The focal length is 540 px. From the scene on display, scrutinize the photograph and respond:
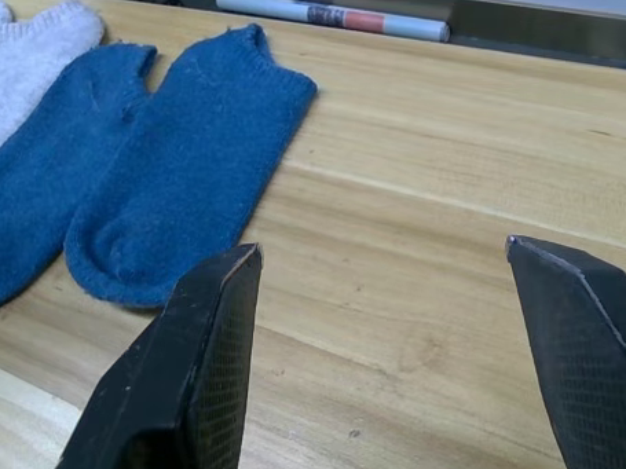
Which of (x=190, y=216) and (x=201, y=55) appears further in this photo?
(x=201, y=55)

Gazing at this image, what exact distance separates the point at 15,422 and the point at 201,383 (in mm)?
218

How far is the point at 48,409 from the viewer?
0.785 feet

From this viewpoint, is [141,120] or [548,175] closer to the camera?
[548,175]

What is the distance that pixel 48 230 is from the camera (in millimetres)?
279

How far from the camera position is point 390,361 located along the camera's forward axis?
0.706 ft

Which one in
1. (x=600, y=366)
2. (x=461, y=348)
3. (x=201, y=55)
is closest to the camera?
(x=600, y=366)

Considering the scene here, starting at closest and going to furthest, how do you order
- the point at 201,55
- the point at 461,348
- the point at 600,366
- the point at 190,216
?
the point at 600,366 → the point at 461,348 → the point at 190,216 → the point at 201,55

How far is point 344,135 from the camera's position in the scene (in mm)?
280

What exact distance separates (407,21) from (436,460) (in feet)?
3.658

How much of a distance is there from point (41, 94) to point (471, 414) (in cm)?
31.1

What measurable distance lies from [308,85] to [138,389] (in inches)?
9.76

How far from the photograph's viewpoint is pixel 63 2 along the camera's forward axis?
378mm

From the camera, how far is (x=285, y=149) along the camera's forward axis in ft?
0.924

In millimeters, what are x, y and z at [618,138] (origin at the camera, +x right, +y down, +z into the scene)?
(144, -45, 242)

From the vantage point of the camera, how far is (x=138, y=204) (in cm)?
27.0

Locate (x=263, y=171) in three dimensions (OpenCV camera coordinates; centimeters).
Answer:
(-2.5, -3.2, 27.1)

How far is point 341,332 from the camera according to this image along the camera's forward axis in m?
0.226

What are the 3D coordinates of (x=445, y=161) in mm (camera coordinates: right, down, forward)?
(65, -36, 260)

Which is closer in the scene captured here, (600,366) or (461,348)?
(600,366)

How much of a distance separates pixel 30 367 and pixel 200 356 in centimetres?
22.3

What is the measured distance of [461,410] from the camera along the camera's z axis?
200mm

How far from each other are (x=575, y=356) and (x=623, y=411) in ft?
0.040
